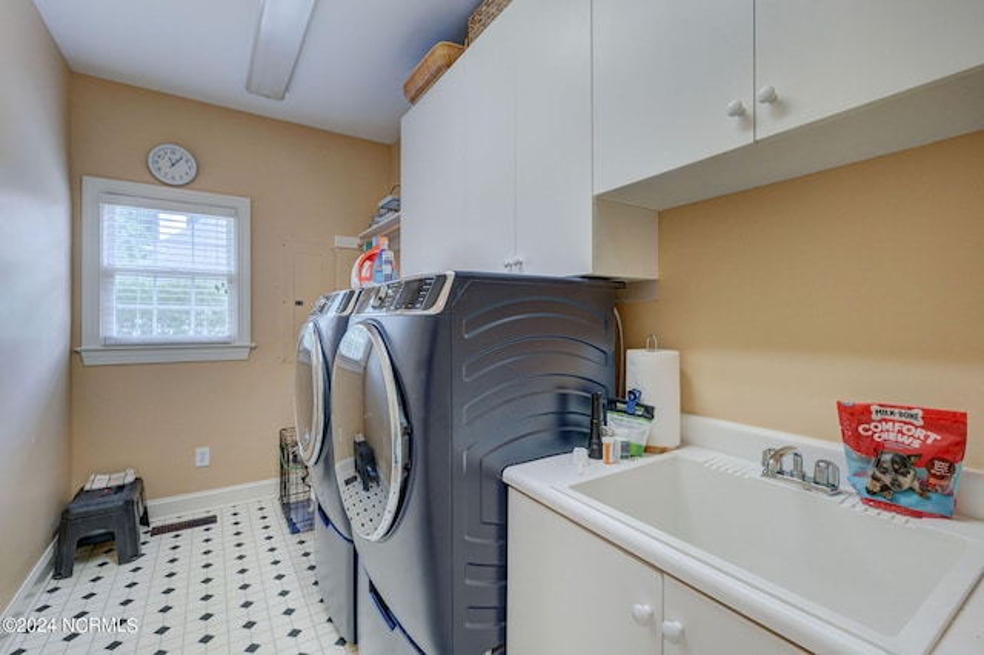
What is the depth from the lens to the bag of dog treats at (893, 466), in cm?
91.3
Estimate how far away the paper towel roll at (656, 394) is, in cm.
135.6
